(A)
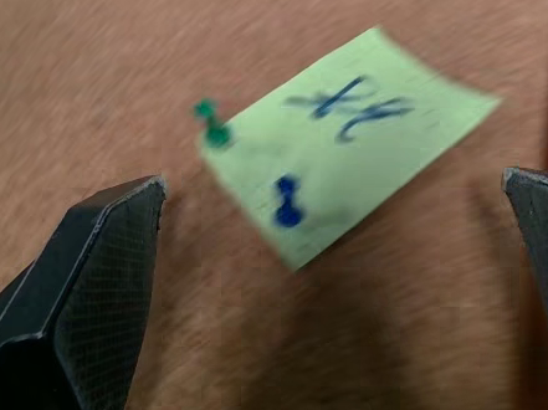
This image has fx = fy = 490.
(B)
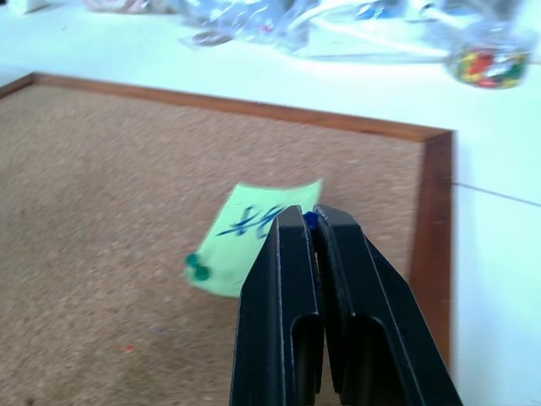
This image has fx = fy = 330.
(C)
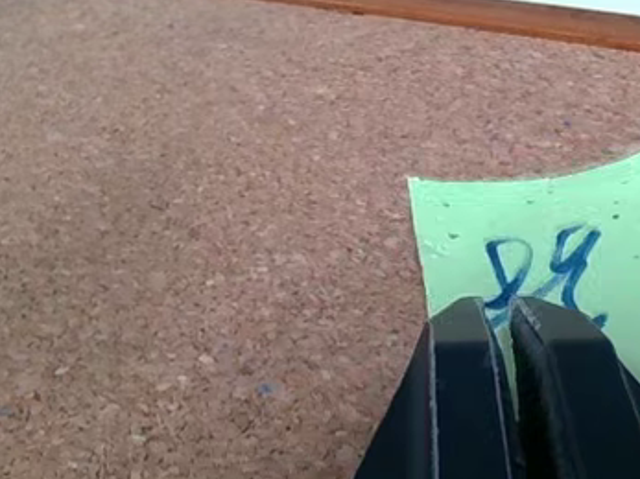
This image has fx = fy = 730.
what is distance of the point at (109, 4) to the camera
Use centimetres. about 27.5 cm
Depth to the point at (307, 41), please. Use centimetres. about 22.9 cm
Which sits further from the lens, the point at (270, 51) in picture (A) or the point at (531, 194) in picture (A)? the point at (270, 51) in picture (A)
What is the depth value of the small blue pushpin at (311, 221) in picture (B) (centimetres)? about 9.0 cm
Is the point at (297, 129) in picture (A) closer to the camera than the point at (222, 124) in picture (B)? yes
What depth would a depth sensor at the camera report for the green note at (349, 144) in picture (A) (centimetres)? about 13.7 cm
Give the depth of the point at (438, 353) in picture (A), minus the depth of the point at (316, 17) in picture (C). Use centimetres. -13.9 cm
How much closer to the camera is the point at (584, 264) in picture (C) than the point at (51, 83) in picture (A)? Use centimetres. 3.7 cm
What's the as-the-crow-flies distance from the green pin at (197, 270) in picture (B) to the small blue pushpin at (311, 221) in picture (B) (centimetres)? about 8.1 cm
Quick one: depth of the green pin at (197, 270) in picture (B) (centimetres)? about 15.3 cm
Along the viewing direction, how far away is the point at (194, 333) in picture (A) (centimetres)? about 10.9 cm
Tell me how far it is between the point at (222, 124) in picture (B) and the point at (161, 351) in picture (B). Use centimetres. about 17.0 cm
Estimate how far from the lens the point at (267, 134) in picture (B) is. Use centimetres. about 23.7 cm
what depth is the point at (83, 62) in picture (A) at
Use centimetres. about 16.6 cm
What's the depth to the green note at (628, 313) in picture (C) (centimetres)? about 11.3 cm
